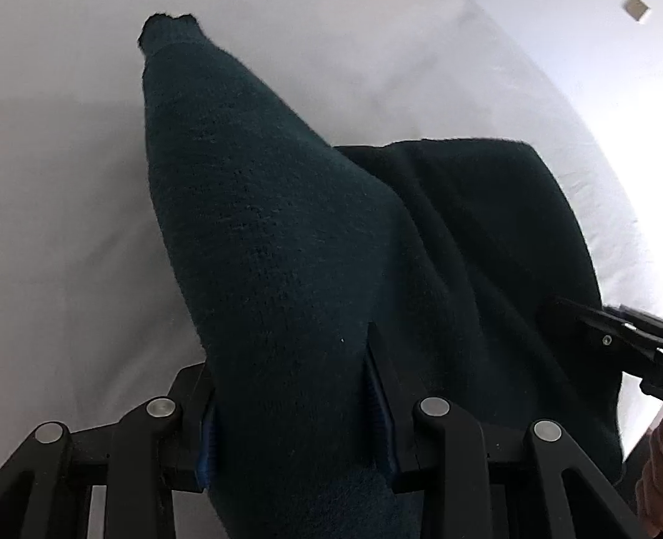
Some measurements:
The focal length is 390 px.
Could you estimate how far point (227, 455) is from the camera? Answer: 9.1 cm
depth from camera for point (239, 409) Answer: 9.1 cm
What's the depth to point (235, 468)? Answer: 9.1 cm
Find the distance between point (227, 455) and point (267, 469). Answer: 1.1 cm
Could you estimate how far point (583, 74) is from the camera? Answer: 147.8 cm
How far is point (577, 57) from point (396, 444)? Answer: 219.6 cm
